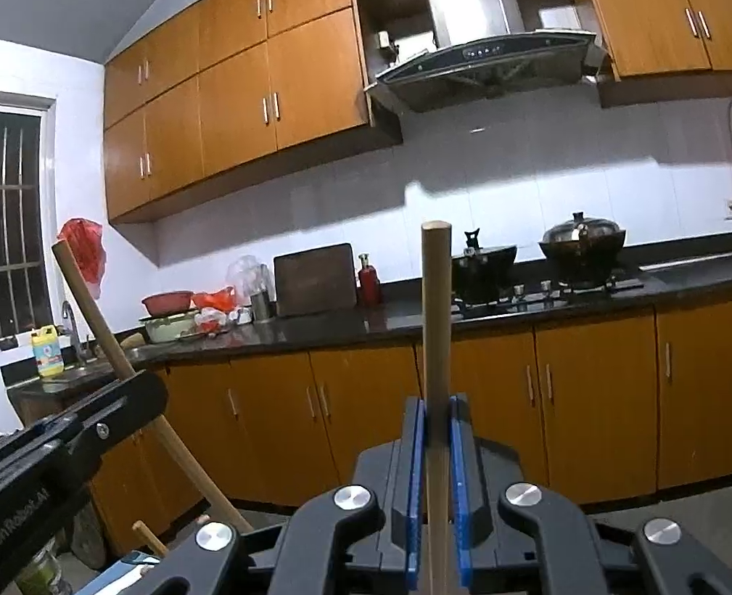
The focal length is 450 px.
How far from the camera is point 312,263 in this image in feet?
6.913

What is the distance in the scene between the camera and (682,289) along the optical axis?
3.515 ft

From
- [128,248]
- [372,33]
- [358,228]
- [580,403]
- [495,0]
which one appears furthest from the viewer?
[128,248]

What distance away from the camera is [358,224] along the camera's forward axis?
6.701ft

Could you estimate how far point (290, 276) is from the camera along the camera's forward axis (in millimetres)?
2148

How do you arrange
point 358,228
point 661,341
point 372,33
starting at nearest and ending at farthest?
1. point 661,341
2. point 372,33
3. point 358,228

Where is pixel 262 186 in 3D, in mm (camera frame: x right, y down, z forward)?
(-539, -560, 2218)

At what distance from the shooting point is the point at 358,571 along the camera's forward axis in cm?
6.4

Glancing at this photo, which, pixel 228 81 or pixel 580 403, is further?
pixel 228 81

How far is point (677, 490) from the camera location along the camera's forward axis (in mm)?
1161

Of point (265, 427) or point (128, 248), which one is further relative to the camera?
point (128, 248)

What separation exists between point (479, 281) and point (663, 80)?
40.71 inches

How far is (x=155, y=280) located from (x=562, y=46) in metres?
2.463

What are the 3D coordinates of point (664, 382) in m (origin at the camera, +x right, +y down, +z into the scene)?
(0.897, 0.266, 1.129)

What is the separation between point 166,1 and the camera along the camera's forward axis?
6.329 ft

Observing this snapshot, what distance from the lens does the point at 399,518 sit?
0.074 m

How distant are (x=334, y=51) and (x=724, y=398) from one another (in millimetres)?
1885

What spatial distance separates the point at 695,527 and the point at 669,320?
2.265ft

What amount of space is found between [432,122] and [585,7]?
0.844m

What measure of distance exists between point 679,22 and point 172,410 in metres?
2.628

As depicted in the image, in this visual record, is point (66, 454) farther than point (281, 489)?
No

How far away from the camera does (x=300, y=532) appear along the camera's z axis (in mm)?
69

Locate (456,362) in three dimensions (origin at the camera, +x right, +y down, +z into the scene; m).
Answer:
(0.280, 0.203, 1.370)
